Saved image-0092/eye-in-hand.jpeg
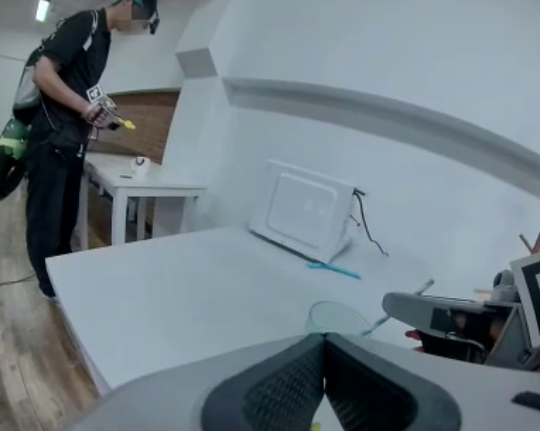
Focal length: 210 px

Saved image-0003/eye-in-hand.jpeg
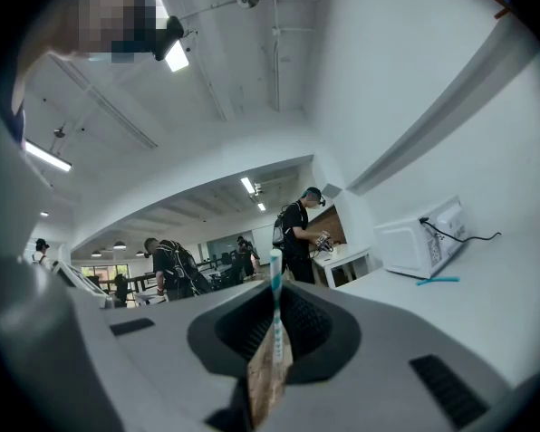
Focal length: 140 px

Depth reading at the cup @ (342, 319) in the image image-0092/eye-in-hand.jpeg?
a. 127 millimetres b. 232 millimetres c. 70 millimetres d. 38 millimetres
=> b
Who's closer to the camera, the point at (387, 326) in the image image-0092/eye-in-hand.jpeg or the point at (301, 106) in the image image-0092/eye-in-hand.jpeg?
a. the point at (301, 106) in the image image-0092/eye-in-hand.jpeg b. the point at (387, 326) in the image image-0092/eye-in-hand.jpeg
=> b
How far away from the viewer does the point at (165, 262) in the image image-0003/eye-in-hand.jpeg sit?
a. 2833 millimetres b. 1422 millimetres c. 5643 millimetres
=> b
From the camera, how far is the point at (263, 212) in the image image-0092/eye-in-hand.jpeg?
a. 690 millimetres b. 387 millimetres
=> a
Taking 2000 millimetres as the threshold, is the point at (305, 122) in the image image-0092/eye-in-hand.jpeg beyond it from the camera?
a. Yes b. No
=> b
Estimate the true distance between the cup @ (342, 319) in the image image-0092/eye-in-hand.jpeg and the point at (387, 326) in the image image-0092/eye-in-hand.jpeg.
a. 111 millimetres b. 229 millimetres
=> b
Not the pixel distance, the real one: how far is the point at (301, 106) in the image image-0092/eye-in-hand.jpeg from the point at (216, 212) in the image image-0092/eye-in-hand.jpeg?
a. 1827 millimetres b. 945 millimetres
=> b
